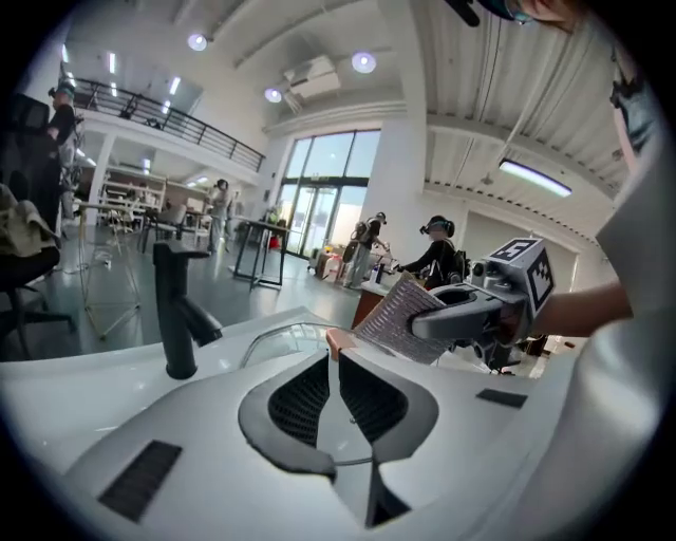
In this image, the depth of point column 476, row 321 is roughly 0.12 meters.
Point column 320, row 175 is at a depth of 4.69 meters.
The camera sees point column 299, row 242 at a depth of 5.05 meters.
Point column 310, row 205 has a depth from the camera of 4.88 meters.
Out of point column 392, row 346 and point column 473, row 218, the one further from the camera is point column 473, row 218.
Taking depth into account, point column 392, row 346 and point column 299, row 242 are 5.09 meters apart.
